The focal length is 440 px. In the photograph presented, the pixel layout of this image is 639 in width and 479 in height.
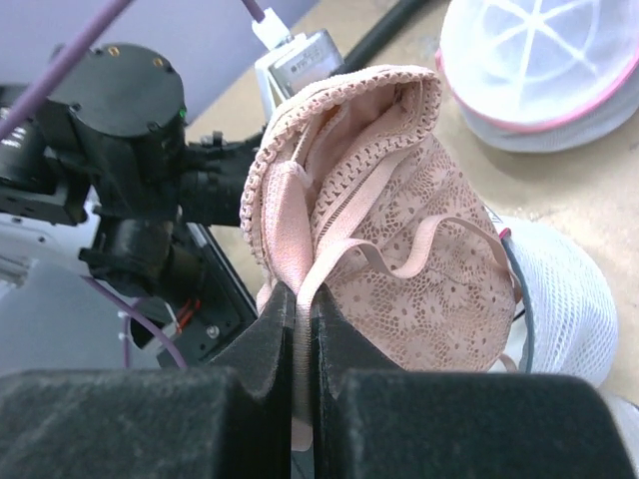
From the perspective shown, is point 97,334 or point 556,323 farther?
point 97,334

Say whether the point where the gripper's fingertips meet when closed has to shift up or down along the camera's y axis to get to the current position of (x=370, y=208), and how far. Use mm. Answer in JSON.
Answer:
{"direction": "up", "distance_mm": 29}

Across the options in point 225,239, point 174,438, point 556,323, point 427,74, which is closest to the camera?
point 174,438

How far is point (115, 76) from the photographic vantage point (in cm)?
21.5

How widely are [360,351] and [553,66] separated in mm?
347

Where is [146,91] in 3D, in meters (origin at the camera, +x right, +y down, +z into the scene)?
(-0.088, -0.075, 0.218)

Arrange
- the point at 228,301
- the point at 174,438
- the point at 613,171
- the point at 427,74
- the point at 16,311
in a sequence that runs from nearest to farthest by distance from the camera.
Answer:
1. the point at 174,438
2. the point at 427,74
3. the point at 613,171
4. the point at 228,301
5. the point at 16,311

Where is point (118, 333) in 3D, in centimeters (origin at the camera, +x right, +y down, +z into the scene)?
(-26.1, 12.2, 55.1)

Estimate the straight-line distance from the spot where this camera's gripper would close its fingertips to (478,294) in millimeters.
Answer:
77

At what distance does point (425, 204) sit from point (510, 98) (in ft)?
0.81

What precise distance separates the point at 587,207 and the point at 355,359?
38.2 centimetres

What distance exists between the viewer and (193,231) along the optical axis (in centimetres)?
56.3

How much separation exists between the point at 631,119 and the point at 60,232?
53.0 centimetres

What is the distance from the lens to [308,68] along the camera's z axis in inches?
10.40

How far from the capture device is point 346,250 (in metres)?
0.14

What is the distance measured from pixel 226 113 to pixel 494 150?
1.271 ft

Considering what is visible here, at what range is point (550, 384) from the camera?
3.4cm

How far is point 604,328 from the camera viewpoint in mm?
282

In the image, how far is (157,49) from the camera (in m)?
0.61

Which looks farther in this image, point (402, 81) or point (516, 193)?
point (516, 193)

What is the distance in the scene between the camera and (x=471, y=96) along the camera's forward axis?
1.221ft

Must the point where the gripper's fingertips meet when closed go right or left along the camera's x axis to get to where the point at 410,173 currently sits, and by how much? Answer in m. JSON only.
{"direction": "right", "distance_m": 0.039}

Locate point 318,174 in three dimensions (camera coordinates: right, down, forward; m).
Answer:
(-0.001, -0.022, 0.146)

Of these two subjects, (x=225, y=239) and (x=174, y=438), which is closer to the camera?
(x=174, y=438)

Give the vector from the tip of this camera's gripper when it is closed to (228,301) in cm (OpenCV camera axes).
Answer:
(-9.8, 5.3, 34.1)

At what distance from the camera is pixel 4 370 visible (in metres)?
0.62

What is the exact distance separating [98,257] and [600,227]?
0.45 m
